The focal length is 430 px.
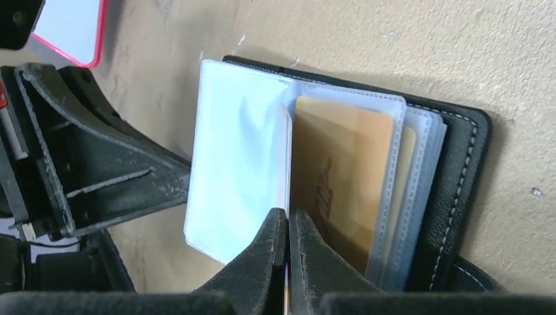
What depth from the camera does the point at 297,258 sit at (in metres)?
0.097

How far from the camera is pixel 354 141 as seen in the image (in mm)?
146

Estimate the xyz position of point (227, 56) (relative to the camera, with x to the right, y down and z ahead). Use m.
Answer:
(-0.028, -0.057, 0.249)

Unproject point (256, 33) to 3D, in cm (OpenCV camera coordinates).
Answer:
(-1.1, -6.3, 22.4)

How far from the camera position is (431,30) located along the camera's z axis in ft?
0.437

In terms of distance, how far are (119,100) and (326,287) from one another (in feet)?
1.417

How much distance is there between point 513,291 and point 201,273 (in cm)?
20.4

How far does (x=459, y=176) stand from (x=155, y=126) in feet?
0.929

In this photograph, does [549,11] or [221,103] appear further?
[221,103]

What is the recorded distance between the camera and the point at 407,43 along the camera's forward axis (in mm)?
141

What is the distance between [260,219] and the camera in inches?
7.71

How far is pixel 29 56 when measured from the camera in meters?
0.281

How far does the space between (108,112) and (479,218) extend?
0.746ft

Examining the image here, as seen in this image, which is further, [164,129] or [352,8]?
[164,129]

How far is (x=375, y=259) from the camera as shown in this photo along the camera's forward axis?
0.461 ft

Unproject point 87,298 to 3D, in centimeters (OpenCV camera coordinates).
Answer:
(-1.5, 1.1, 3.4)

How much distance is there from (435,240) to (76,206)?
202 mm

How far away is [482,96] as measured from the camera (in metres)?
0.118

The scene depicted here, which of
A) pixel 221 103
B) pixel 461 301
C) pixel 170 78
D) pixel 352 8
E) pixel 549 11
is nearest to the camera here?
pixel 461 301

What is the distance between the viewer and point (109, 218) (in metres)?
0.248

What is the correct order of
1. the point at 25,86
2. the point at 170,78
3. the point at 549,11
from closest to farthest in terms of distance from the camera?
the point at 549,11, the point at 25,86, the point at 170,78

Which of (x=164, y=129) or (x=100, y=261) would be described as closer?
(x=164, y=129)

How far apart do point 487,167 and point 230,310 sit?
3.97 inches
